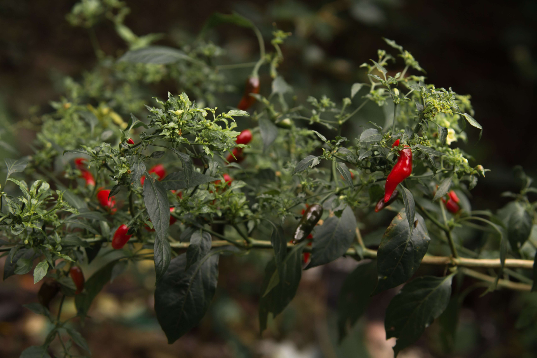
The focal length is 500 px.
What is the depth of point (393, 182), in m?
0.282
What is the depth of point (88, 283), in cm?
34.9
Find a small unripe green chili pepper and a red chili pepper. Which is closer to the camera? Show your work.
Small unripe green chili pepper: at (308, 223), depth ≈ 30.7 cm
Red chili pepper: at (398, 171), depth ≈ 27.8 cm
Compare the depths: 27.8 < 30.7
Answer: red chili pepper
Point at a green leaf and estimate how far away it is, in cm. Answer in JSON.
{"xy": [158, 221], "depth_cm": 26.2}
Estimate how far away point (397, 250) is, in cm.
29.4
